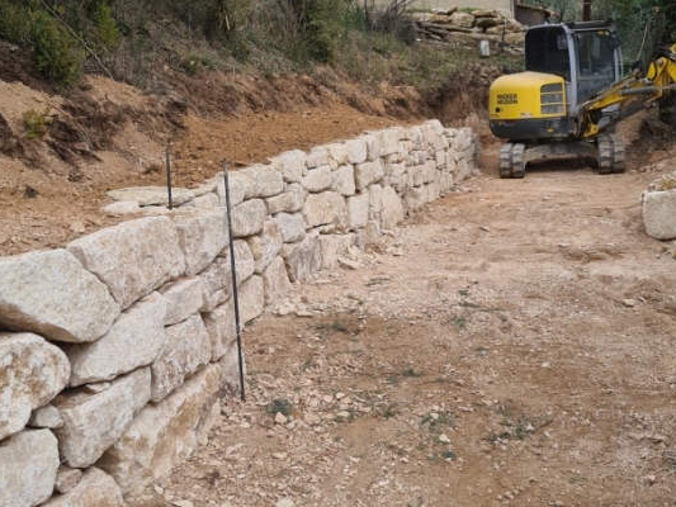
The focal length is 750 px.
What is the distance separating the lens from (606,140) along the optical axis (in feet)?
45.7

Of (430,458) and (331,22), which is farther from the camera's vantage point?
(331,22)

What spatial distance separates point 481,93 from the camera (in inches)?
748

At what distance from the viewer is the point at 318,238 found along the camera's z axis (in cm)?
738

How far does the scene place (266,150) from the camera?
712 cm

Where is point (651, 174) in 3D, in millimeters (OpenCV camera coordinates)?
(5361, -1358, 13050)

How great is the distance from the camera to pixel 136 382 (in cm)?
358

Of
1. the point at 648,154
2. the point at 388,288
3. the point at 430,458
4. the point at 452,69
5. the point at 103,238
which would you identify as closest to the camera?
the point at 103,238

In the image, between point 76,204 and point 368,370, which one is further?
point 368,370

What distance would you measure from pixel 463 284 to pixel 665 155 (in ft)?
28.7

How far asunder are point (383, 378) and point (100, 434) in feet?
7.81

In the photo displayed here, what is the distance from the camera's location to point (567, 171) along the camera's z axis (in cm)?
1502

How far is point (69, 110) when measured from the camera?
6404mm

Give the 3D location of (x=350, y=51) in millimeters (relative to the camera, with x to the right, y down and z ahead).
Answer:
(250, -4016, 14895)

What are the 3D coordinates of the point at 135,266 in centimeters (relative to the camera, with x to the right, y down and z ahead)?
(-99, 7, 363)

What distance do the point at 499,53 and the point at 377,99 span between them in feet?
27.3

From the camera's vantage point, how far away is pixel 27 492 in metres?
2.82

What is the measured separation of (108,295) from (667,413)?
3.53m

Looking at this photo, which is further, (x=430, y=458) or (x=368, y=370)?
(x=368, y=370)

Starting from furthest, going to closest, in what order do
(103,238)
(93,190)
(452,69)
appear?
(452,69), (93,190), (103,238)

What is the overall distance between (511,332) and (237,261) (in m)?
2.28

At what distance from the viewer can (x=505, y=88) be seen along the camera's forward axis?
1386cm

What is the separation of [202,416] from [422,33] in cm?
1795
